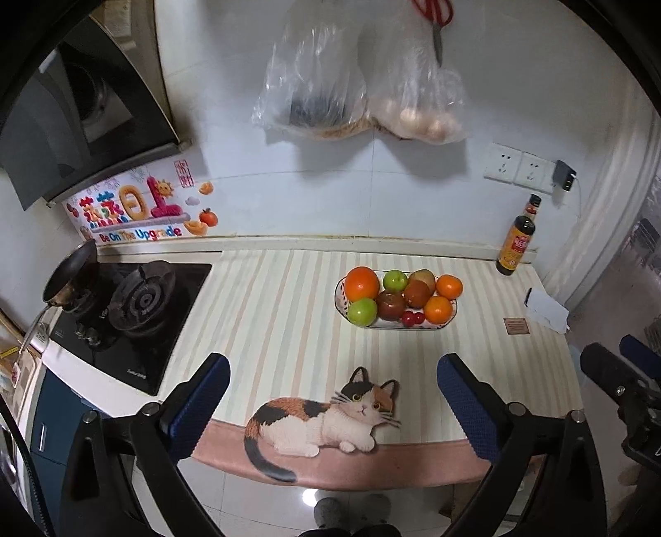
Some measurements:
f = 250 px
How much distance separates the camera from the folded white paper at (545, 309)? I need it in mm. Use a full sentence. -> The distance between the lens and the folded white paper at (545, 309) is 496 millimeters.
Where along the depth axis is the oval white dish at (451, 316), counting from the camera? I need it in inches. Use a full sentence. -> The oval white dish at (451, 316) has a depth from the camera of 19.3 inches.
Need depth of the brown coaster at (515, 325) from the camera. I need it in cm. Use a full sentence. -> The distance between the lens and the brown coaster at (515, 325) is 49.7 centimeters.
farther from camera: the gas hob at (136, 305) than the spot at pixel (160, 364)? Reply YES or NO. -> YES
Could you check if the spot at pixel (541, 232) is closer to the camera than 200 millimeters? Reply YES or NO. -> NO
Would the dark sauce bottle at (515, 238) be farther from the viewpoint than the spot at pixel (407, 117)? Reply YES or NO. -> YES
